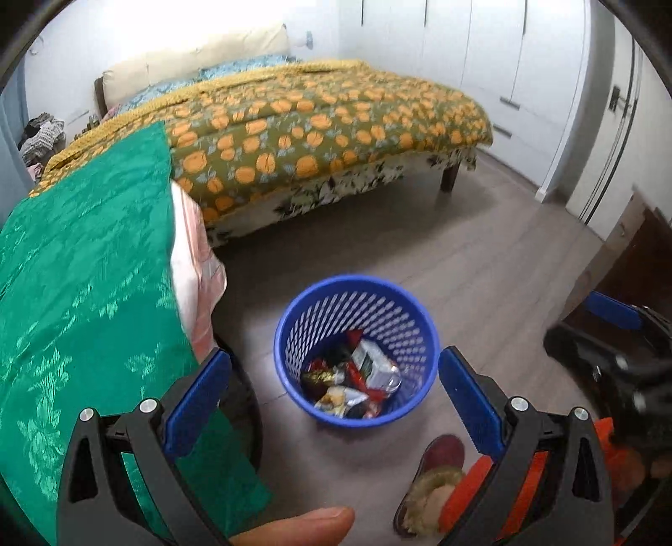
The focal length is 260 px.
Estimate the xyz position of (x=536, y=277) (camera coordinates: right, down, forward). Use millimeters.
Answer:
(804, -17, 798)

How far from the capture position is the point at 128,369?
0.116 meters

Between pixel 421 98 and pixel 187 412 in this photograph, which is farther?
pixel 421 98

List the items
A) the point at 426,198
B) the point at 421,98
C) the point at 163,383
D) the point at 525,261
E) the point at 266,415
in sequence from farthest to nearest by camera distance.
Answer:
1. the point at 426,198
2. the point at 525,261
3. the point at 421,98
4. the point at 266,415
5. the point at 163,383

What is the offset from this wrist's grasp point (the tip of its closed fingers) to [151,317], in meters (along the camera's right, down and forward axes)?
(-0.121, -0.011, 0.007)

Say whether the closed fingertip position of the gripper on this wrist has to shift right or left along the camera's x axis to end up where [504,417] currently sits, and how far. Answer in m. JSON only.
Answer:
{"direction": "right", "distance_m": 0.053}

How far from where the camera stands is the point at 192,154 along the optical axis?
1.367 feet

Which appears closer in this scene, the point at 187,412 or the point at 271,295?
the point at 187,412

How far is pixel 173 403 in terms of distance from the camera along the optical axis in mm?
66

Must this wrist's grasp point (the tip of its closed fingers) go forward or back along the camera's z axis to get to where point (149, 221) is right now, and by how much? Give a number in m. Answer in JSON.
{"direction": "forward", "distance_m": 0.071}

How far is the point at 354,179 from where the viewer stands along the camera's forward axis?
2.360 ft

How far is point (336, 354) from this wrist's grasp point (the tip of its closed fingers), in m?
0.460

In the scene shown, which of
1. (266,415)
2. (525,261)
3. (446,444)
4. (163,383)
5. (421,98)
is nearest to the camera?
(163,383)

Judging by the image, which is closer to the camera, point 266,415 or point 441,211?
point 266,415

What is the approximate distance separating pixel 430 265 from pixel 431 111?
51.8 cm

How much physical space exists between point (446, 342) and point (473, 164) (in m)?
0.852

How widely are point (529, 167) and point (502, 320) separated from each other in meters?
1.166

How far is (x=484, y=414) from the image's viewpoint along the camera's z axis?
6.6cm

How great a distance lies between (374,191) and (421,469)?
102.3 centimetres

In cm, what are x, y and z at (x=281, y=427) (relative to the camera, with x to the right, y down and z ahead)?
(-12.4, 33.2, 51.1)

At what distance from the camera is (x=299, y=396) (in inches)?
12.49

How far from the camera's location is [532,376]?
1.841 feet

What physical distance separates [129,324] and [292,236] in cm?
76.6

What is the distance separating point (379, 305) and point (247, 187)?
0.350m

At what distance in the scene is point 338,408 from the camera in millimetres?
429

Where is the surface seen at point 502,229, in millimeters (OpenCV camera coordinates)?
(743, -231, 960)

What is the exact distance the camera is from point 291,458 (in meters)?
0.467
